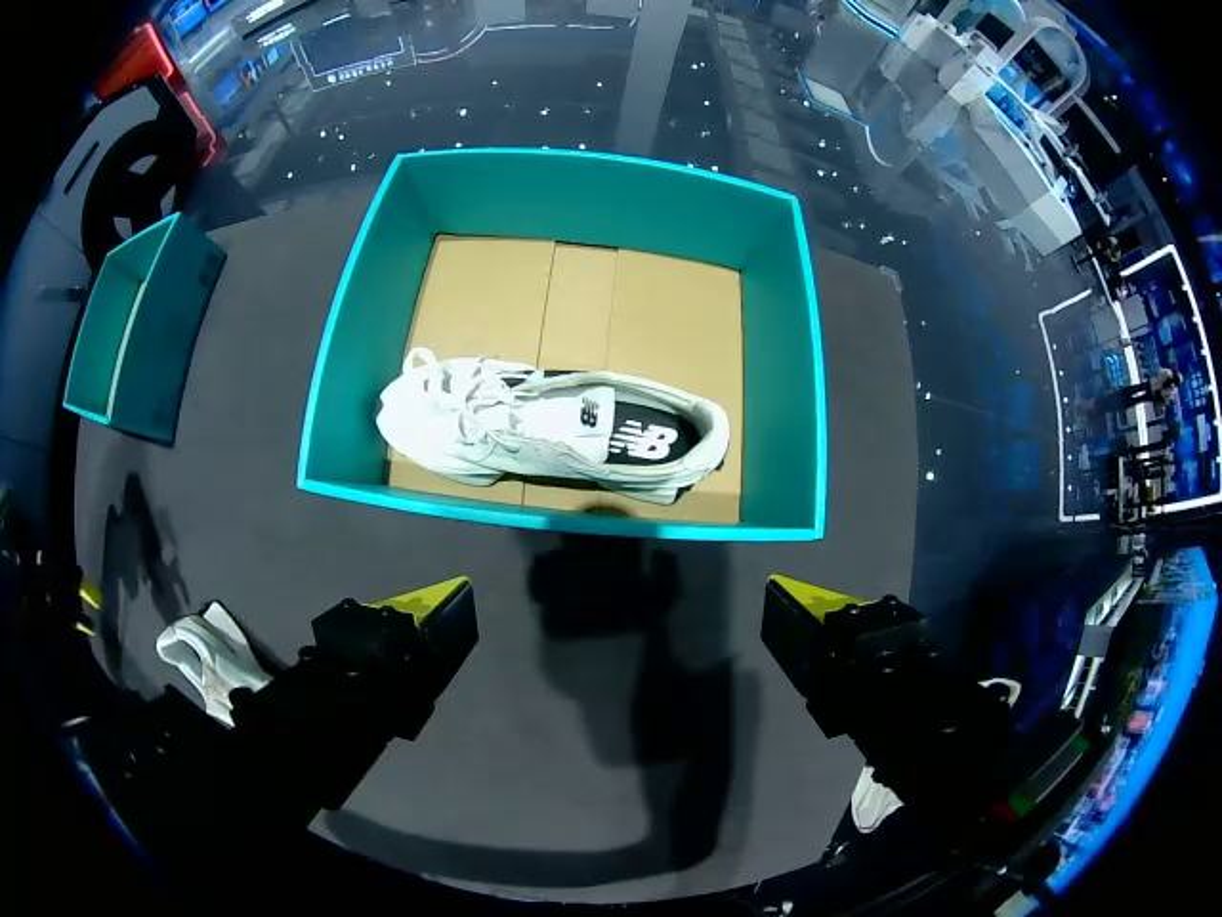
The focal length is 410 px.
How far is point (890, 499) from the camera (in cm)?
42.1
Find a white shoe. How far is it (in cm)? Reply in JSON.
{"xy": [545, 432], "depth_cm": 27.9}
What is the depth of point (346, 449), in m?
0.274
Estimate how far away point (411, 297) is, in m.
0.363
